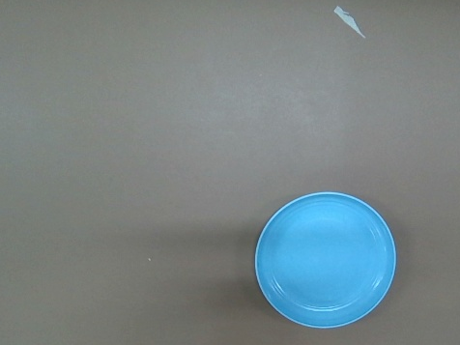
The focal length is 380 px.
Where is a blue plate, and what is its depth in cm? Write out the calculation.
Position in the image: (327, 251)
Edge pixels: (255, 259), (395, 259)
Apparent size = 395 - 255 = 140 px
True size: about 19.6 cm
Depth = focal length * true size / apparent size = 380 * 19.6 / 140 = 53.2 cm
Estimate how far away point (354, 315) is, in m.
0.540
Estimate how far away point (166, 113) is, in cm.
50.7
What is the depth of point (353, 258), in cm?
53.9
